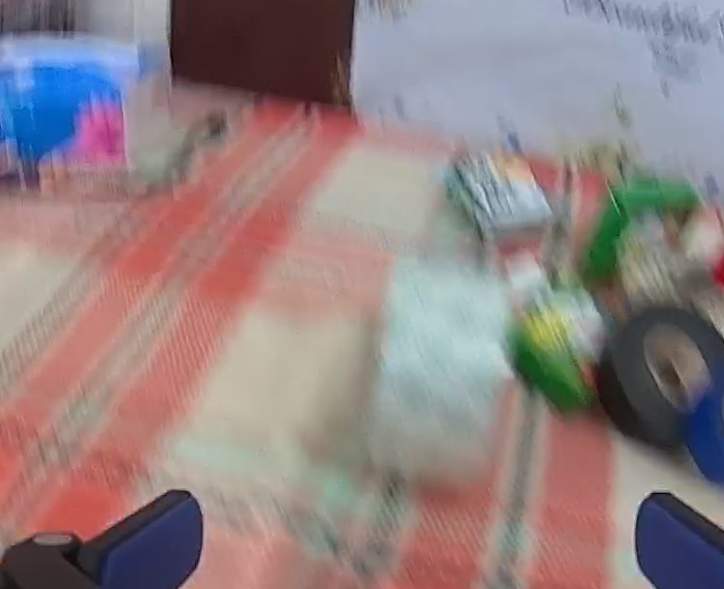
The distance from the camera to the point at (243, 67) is 574 millimetres.
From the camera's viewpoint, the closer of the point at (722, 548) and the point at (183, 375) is the point at (722, 548).
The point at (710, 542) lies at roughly 97 millimetres from the camera.
